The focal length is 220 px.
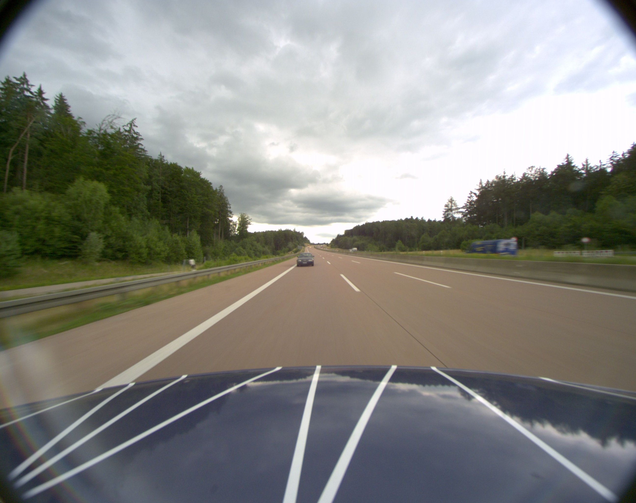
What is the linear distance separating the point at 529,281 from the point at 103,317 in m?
15.7

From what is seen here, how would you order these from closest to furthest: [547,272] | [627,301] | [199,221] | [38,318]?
1. [38,318]
2. [627,301]
3. [547,272]
4. [199,221]

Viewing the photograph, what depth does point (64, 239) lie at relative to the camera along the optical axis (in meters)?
27.5

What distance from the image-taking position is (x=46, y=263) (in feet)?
87.6

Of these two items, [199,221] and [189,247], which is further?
[199,221]

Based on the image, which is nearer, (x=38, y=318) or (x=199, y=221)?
(x=38, y=318)

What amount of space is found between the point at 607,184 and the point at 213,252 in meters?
125

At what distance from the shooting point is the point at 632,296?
6.76 m

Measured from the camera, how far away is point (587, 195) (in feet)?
238

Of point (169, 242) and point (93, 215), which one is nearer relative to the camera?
point (93, 215)

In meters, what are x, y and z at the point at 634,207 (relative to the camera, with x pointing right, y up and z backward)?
(60.55, 8.84, -42.96)

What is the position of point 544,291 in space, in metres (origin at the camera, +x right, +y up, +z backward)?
(7.84, -1.32, -7.79)

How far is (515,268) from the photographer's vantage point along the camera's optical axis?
36.1 ft

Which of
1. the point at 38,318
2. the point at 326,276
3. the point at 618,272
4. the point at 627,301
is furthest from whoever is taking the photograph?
the point at 326,276

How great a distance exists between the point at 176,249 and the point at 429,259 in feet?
173

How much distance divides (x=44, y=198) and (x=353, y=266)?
43.5 m

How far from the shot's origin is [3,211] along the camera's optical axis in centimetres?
2471

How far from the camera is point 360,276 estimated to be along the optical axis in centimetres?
1384

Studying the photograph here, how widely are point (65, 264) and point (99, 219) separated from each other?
725cm

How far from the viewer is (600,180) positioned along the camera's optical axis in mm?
66681

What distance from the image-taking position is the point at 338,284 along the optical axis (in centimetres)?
1093

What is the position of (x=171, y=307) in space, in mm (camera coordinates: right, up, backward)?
(-4729, -1705, -7155)

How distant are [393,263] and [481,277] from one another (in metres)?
12.3
